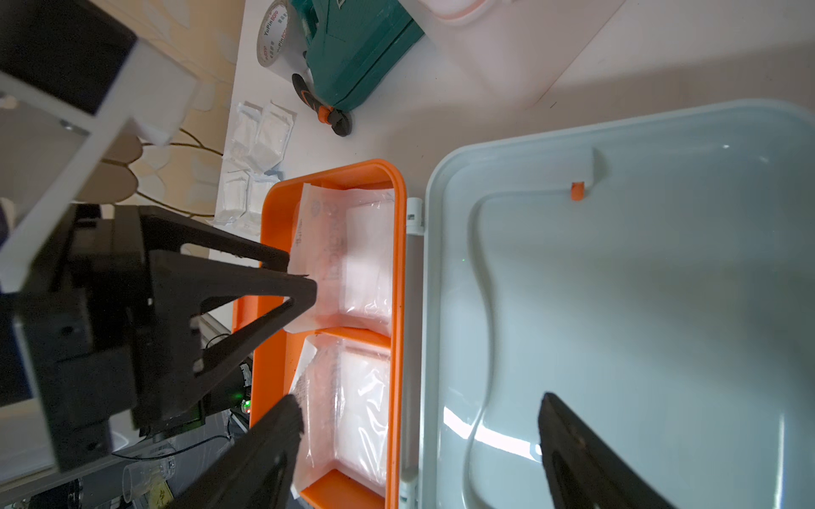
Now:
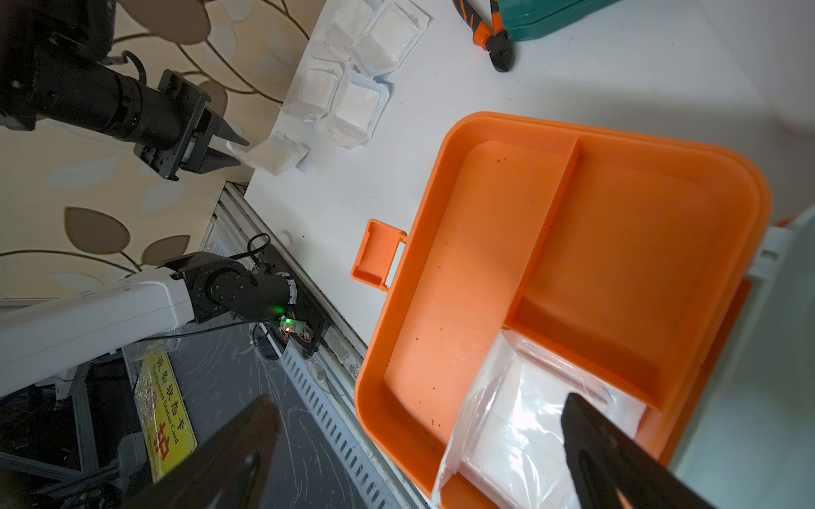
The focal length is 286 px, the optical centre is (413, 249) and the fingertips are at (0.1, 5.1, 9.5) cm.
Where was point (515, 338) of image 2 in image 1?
[336, 341]
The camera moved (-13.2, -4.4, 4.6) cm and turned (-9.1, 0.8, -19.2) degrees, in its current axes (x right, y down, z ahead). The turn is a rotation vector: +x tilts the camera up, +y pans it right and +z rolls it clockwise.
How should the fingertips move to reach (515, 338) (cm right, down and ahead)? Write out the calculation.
Match in image 1: (336, 341)
Lens distortion: small
Corrected for the turn = (336, 341) rotated by (9.1, -0.8, 19.2) degrees = (316, 264)
Shift in x = 316 - 515 = -199 px
Pixels from centre = 316 - 413 = -97 px
Depth = (focal length * move right - pixels from centre * move ahead) / shift = (286 * (-13.2) - (-97) * 4.6) / (-199) = (-3775.2 - (-446.2)) / (-199) = -3329 / (-199) = 16.7 cm
Right of the camera ≈ 6.0 cm
Down from the camera ≈ 4.8 cm
Offset = (right, down, depth) - fingertips = (6.0, 4.8, 16.7) - (0.1, 5.1, 9.5) = (5.9, -0.3, 7.2) cm
Between the fingers? no
